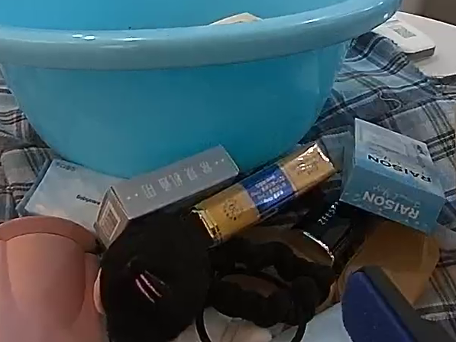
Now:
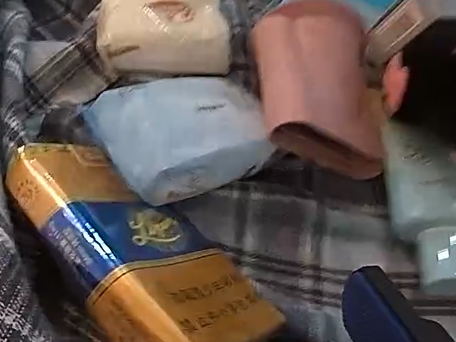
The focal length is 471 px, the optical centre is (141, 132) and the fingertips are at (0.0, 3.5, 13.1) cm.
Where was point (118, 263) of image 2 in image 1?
out of view
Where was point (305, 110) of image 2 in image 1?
[6, 333]
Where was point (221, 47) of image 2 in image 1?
out of view
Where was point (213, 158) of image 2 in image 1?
out of view
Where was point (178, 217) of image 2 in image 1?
out of view
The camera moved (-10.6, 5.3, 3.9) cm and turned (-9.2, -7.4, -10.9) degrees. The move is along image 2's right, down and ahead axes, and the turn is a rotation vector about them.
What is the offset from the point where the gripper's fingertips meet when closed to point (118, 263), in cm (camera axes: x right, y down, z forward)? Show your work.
Same point in image 1: out of view, so can't triangulate
Depth by eye: about 11.6 cm
Right of the camera = (x - centre x) * depth / focal length = (118 - 141) * 11.6 / 471 = -0.6 cm
Down from the camera = (y - centre y) * depth / focal length = (263 - 132) * 11.6 / 471 = 3.2 cm
Offset = (right, down, depth) - fingertips = (-0.6, 3.2, 11.6) - (0.0, 3.5, 13.1) = (-0.6, -0.3, -1.5) cm
Is that point where the fingertips would close? yes
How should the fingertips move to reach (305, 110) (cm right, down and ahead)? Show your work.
Same point in image 1: (6, 333)
Lens distortion: too large to triangulate
Depth by eye: about 16.1 cm
Right of the camera: about 5.9 cm
Down from the camera: about -0.8 cm
Offset = (right, down, depth) - fingertips = (5.9, -0.8, 16.1) - (0.0, 3.5, 13.1) = (5.9, -4.3, 3.0) cm
Is that point where the fingertips would close? no
